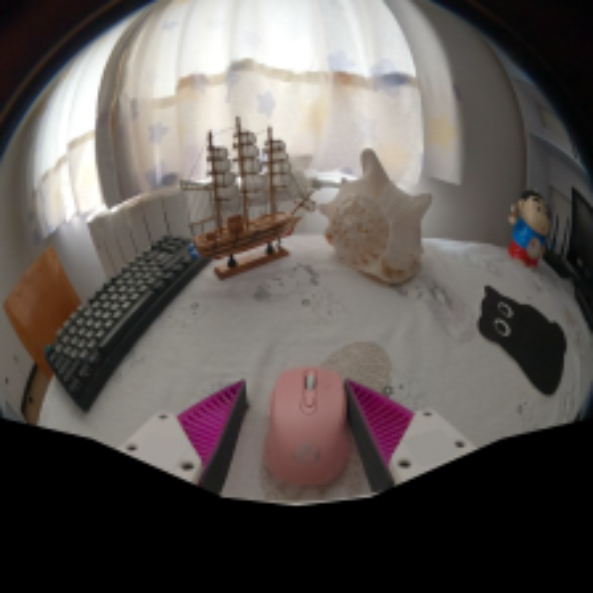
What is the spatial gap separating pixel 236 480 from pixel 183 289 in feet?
0.94

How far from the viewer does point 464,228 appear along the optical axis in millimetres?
670

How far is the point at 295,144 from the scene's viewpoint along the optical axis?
55.9 cm

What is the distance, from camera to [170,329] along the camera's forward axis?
0.876 feet

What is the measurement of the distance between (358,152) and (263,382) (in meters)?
0.57

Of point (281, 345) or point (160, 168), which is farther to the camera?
point (160, 168)

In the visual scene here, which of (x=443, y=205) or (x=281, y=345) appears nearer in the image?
(x=281, y=345)

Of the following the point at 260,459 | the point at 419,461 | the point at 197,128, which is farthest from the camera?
the point at 197,128

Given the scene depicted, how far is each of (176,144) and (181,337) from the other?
638 mm

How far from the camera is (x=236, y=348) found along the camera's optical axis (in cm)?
24.6

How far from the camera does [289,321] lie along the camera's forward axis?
27.9cm

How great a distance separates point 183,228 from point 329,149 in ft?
1.59

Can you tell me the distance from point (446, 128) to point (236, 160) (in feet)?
2.04

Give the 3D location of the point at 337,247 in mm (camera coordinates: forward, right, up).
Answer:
(384, 69, 81)

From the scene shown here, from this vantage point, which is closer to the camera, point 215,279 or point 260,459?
point 260,459

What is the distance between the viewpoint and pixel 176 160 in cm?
56.4

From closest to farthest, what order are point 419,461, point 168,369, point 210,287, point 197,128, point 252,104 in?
point 419,461, point 168,369, point 210,287, point 252,104, point 197,128

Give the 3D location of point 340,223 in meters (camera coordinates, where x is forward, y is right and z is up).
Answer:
(0.358, 0.070, 0.116)

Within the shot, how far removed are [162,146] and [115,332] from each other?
0.65 meters

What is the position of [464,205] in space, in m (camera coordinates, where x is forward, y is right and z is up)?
(0.618, 0.604, 0.325)

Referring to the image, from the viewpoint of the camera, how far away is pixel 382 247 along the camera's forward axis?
0.33m

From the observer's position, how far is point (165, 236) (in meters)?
0.41

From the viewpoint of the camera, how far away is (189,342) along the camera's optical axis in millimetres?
250
